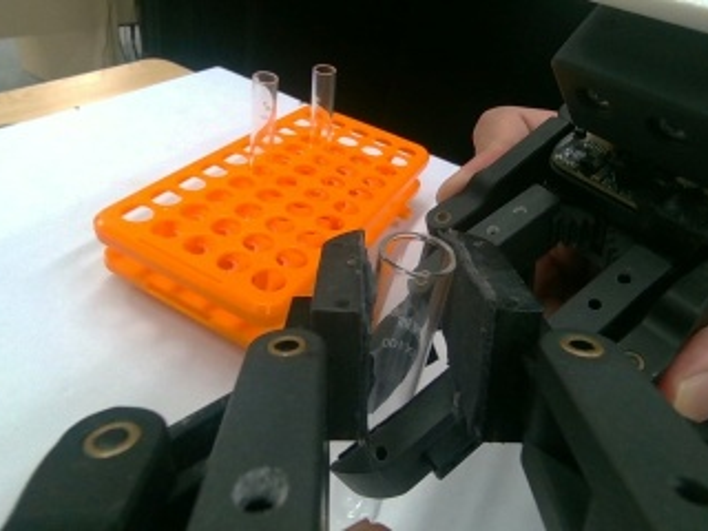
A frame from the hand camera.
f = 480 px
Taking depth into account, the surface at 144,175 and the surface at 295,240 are 17.8 centimeters apart.
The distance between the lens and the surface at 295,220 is 29.4 centimeters.
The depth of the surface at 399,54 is 104.8 centimeters.
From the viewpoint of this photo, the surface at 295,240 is 28.0 centimeters away.
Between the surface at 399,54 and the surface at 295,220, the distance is 88.1 centimeters.
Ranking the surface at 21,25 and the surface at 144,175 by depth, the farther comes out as the surface at 21,25.
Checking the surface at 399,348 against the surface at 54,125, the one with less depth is the surface at 399,348.
